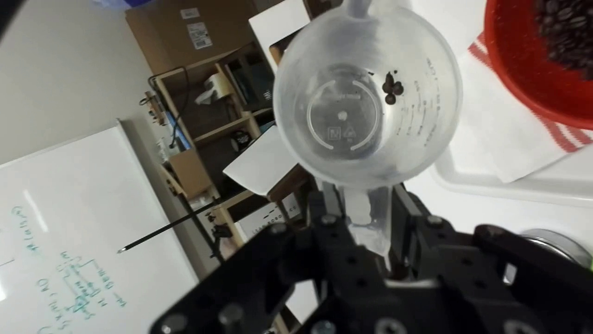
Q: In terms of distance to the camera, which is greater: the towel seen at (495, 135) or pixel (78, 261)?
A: pixel (78, 261)
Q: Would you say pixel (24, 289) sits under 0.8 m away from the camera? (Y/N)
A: N
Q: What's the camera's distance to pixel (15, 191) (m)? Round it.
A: 2.0
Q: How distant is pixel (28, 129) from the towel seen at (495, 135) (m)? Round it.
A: 2.5
